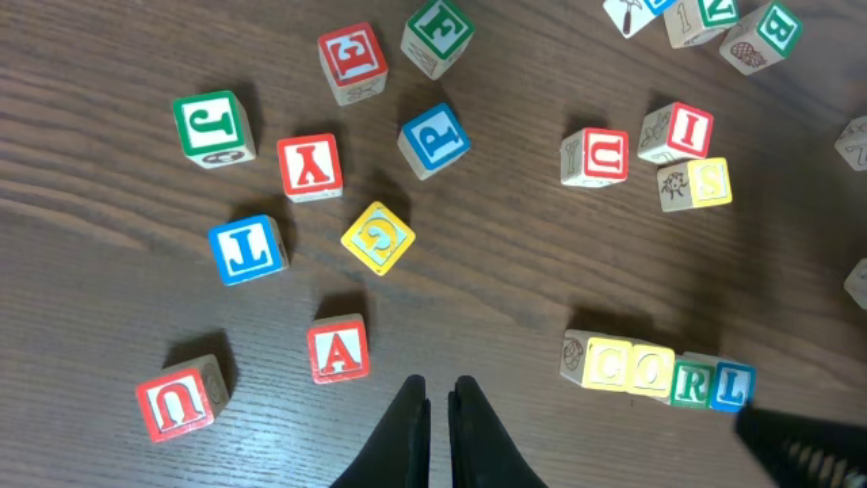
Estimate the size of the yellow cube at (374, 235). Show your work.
True size: about 3.0 cm
Edges: (357, 219), (399, 257)
Size in pixels = sqrt((399 - 357)^2 + (257 - 219)^2) = 57 px
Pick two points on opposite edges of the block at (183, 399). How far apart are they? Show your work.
True size: about 3.3 cm
Edges: (173, 367), (194, 430)
Size in pixels = sqrt((194 - 173)^2 + (430 - 367)^2) = 66 px
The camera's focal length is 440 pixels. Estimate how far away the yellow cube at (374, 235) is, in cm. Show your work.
Distance = focal length * true size / size in pixels = 440 * 3.0 / 57 = 23.2 cm
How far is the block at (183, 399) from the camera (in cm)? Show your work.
Distance = focal length * true size / size in pixels = 440 * 3.3 / 66 = 22.0 cm
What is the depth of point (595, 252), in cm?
29.6
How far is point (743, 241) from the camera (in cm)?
31.9
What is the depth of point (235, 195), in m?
0.253
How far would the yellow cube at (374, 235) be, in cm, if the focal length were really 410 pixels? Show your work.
Distance = focal length * true size / size in pixels = 410 * 3.0 / 57 = 21.6 cm
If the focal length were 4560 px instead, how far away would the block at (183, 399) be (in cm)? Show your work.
Distance = focal length * true size / size in pixels = 4560 * 3.3 / 66 = 228.0 cm
